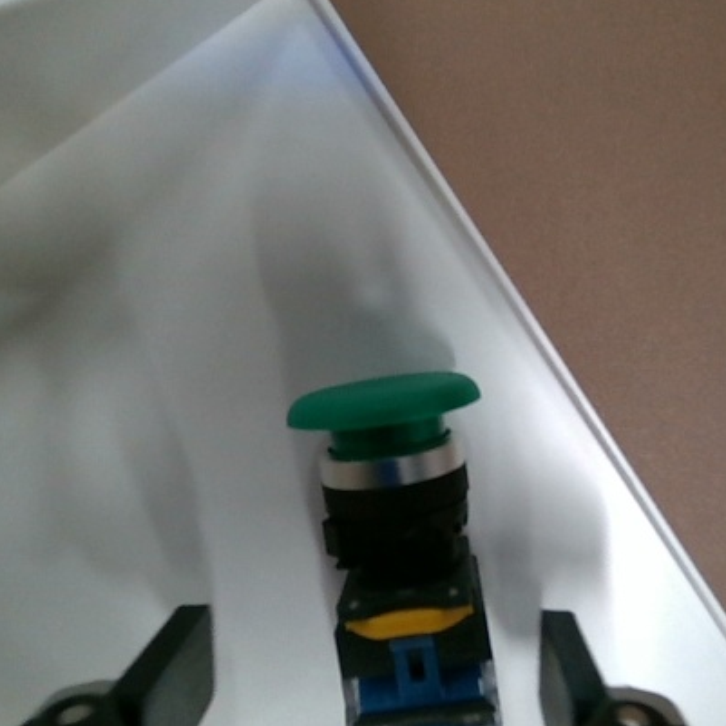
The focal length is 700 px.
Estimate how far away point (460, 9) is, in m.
0.224
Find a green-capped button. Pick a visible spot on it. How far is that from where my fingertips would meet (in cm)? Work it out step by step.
Where the fingertips would meet: pixel (382, 638), depth ≈ 16.4 cm
Green-capped button: pixel (377, 417), depth ≈ 13.3 cm
Ahead = object depth − fingertip depth = 13.3 − 16.4 = -3.1 cm
Right of the fingertips ≈ 0.1 cm
Down from the fingertips ≈ -5.3 cm
Distance = √(ahead² + right² + down²) = √((-3.1)² + 0.1² + (-5.3)²) = 6.1 cm
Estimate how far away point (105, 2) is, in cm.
12.2
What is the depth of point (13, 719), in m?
0.169
